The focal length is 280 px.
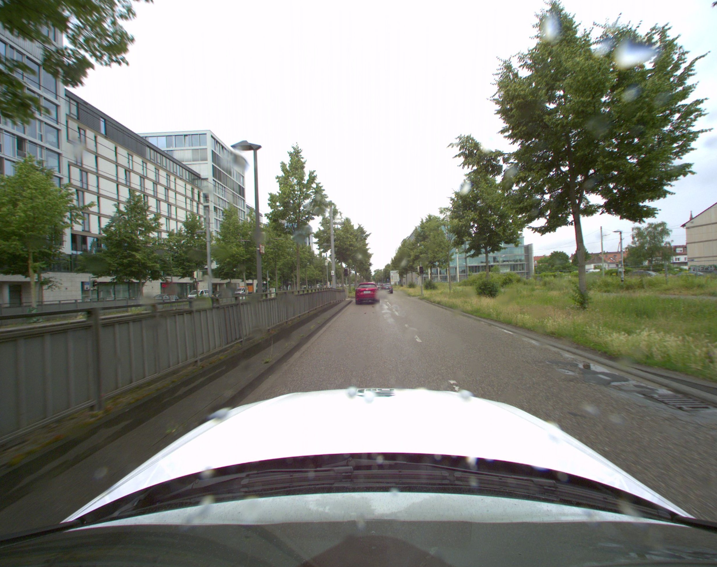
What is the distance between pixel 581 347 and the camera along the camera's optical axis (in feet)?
20.0

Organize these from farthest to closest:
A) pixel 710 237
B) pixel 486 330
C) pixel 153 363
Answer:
pixel 710 237
pixel 486 330
pixel 153 363

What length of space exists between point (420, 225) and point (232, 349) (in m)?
38.2

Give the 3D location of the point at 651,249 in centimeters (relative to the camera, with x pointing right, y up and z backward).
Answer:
(6108, 702, -5640)

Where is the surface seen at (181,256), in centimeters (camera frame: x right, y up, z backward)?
(-2442, 365, -3962)

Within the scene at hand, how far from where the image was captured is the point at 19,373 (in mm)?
2081

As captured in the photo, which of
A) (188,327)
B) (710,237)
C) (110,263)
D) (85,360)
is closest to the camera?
(85,360)

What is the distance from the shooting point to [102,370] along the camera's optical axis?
8.79ft

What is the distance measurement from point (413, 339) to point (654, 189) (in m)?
10.3

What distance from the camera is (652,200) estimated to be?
994 centimetres

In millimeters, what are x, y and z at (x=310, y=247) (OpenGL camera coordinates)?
(-10260, 7651, -61392)

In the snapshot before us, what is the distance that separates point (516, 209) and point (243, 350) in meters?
11.5

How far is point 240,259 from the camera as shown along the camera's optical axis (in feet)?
97.7

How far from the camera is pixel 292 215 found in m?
11.1

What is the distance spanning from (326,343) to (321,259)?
73679 mm

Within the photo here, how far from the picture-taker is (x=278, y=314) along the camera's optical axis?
766cm

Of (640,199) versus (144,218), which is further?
(144,218)

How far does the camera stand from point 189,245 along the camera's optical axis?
4059 centimetres

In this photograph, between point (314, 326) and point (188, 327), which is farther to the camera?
point (314, 326)

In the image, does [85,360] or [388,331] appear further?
[388,331]

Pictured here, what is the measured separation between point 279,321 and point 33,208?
12673 millimetres

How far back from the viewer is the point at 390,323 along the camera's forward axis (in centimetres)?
1046

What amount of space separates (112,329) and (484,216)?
69.2ft
